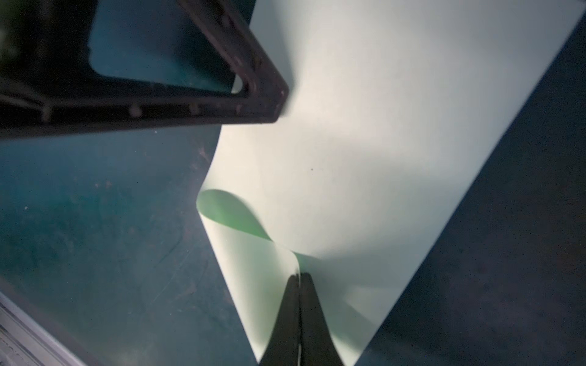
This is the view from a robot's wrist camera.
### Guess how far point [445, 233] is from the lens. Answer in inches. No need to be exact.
3

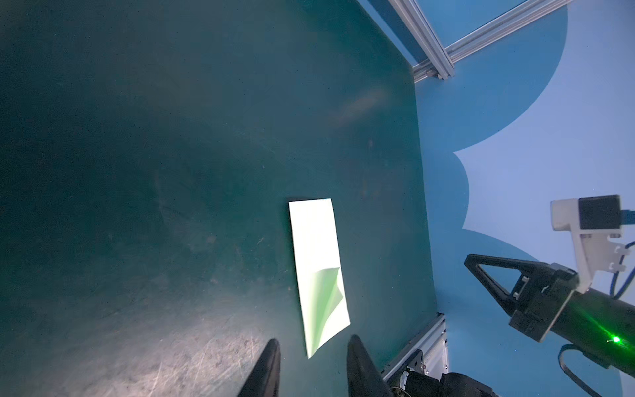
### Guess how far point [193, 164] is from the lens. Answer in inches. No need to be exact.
8

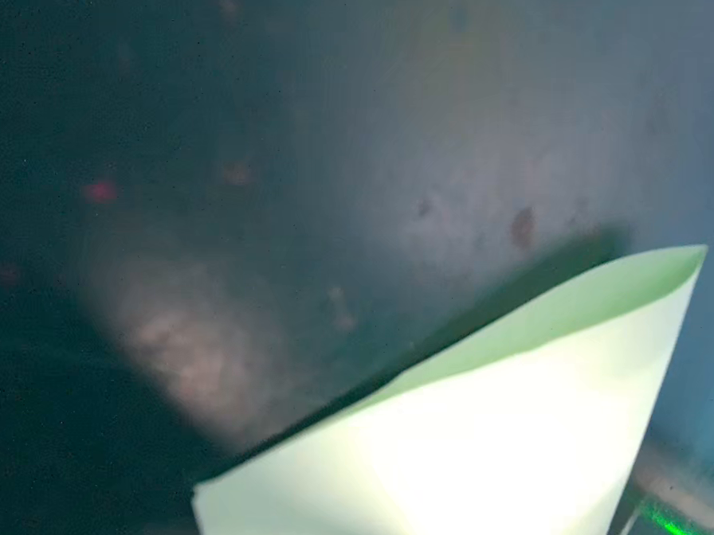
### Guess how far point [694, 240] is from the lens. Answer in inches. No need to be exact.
5

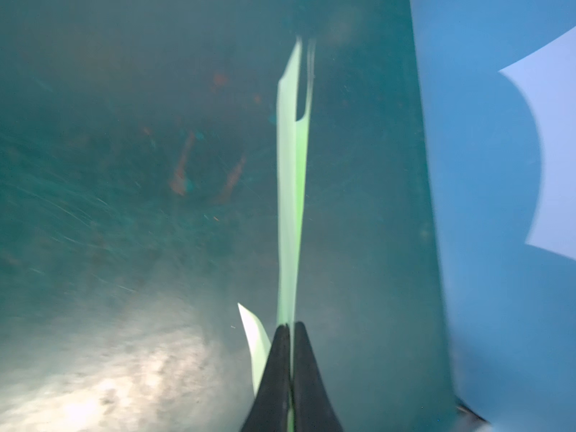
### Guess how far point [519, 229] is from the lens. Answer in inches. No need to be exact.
11

